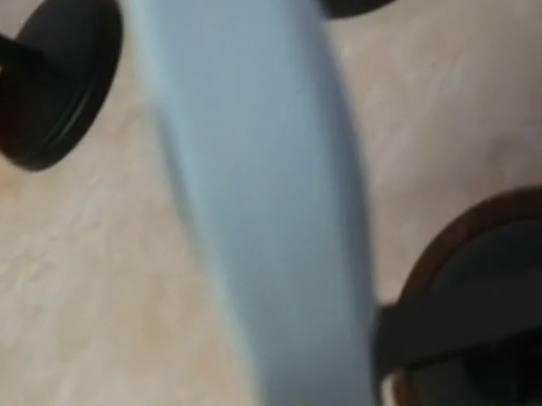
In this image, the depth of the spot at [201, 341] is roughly 0.303 meters.
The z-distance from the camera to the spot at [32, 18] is 0.452 meters.
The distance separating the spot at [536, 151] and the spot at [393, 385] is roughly 0.085 meters.
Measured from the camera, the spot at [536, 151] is 0.229 meters away.
